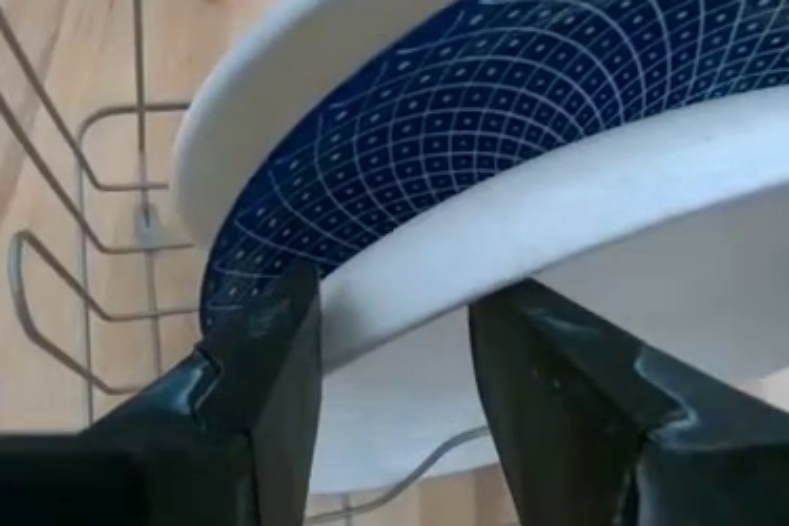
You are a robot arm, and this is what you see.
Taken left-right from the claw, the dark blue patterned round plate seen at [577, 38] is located 3.7 cm right.
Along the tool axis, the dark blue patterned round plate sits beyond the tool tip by 3.5 cm.
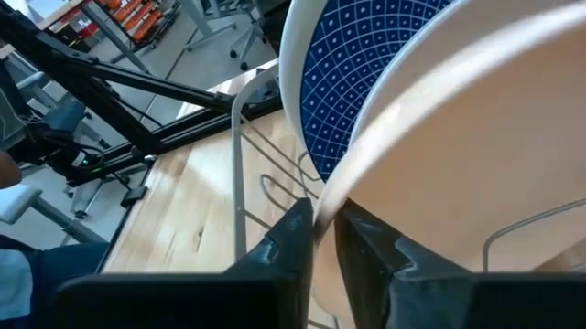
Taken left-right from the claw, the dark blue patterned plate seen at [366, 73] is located 3.5 cm right.
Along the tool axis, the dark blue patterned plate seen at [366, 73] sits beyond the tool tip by 9.5 cm.
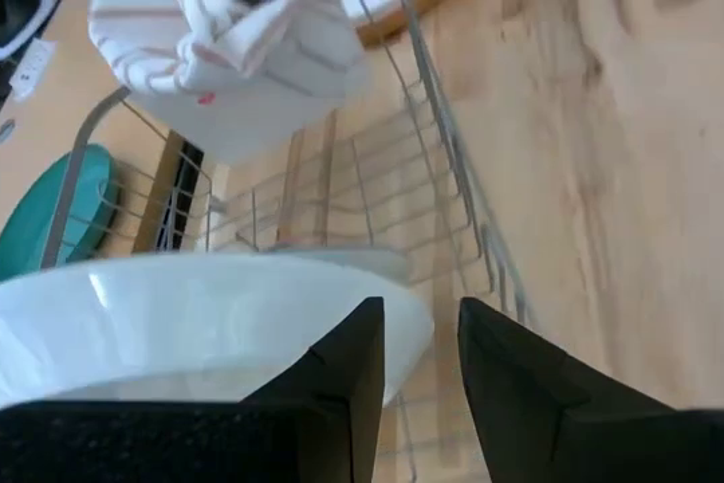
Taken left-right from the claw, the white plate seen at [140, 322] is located 8.4 cm left.
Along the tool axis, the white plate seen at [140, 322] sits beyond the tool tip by 2.5 cm.
